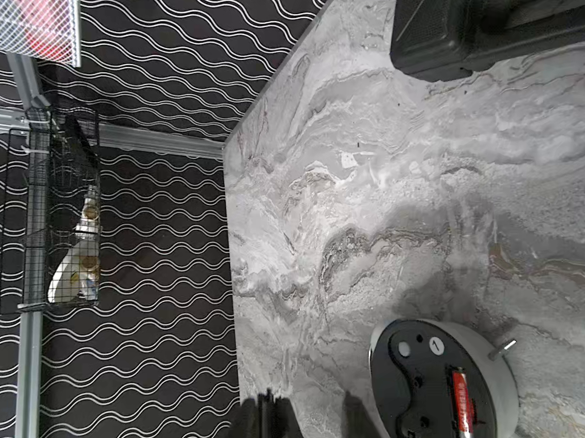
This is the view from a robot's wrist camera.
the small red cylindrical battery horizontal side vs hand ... right
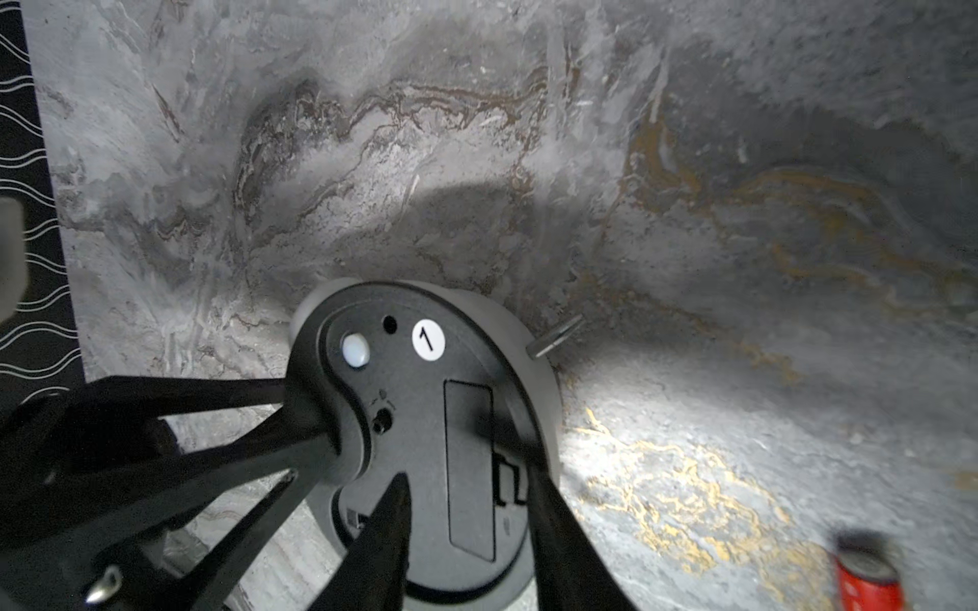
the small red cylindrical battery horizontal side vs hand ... right
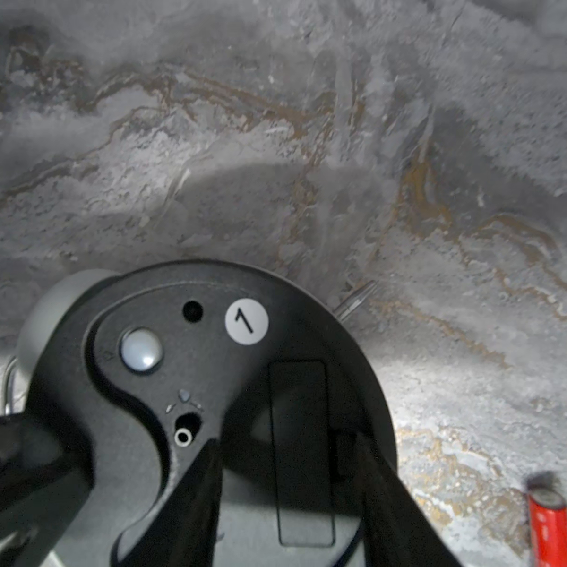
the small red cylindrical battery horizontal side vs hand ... right
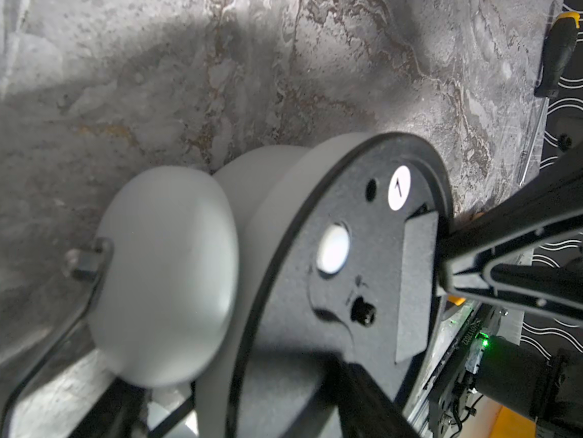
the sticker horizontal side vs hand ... right
